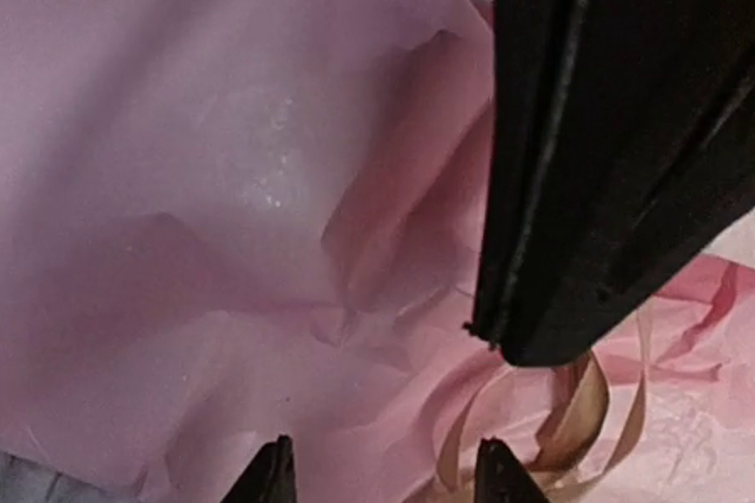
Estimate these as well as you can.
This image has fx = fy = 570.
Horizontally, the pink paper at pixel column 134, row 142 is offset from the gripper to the left.
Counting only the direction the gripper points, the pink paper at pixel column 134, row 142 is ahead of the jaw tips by 5.1 centimeters.
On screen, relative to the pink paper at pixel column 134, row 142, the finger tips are lower.
